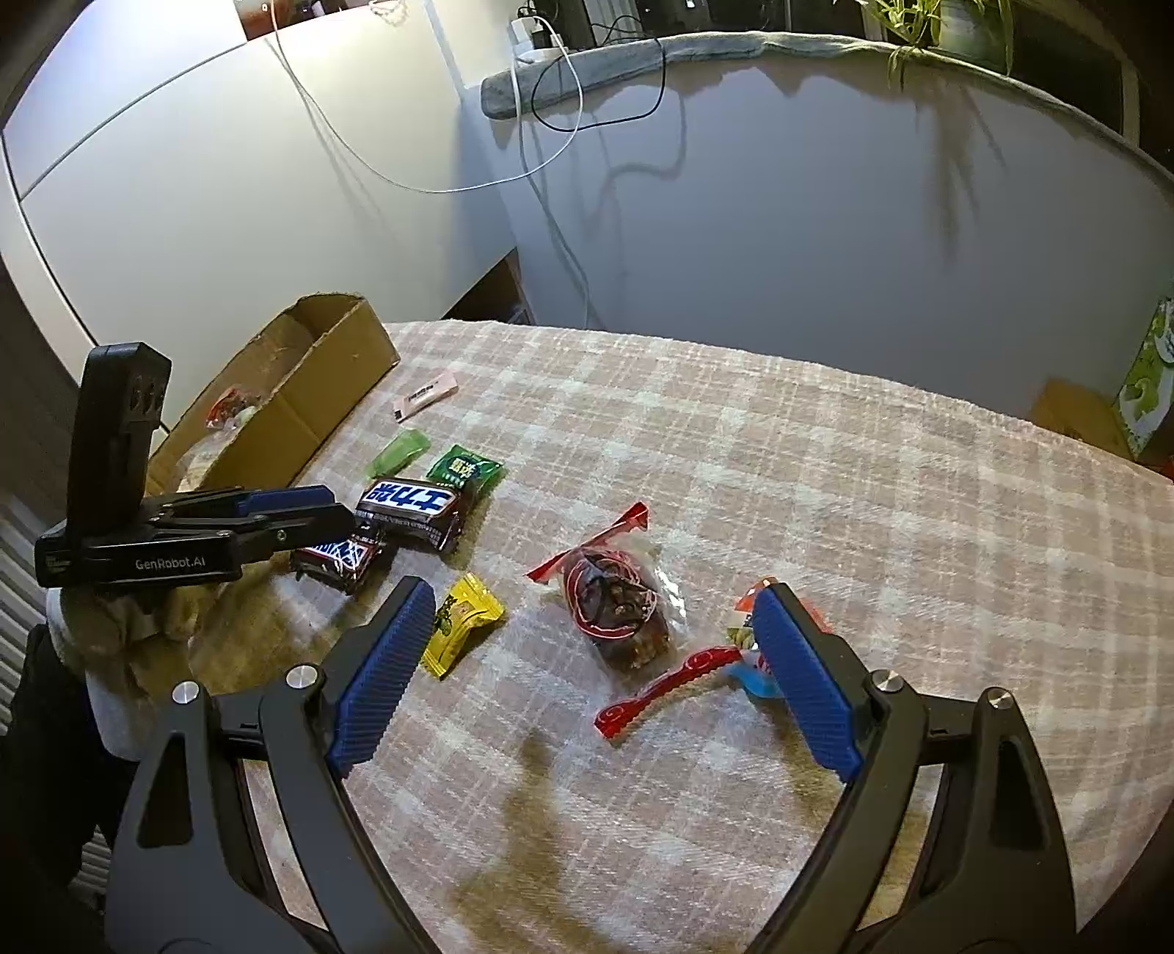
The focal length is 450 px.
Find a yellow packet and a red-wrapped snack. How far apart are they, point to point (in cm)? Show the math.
Yellow packet: pixel (470, 607), depth: about 18.1 cm
Red-wrapped snack: pixel (621, 597), depth: about 14.5 cm
Offset in the image plane: about 6.4 cm
Depth offset = 18.1 - 14.5 = 3.6 cm
Straight-line distance = sqrt(offset in the image plane^2 + depth offset^2) = sqrt(6.4^2 + 3.6^2) = 7.3 cm
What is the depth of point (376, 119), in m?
0.42
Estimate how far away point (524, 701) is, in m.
0.16
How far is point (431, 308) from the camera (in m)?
0.62
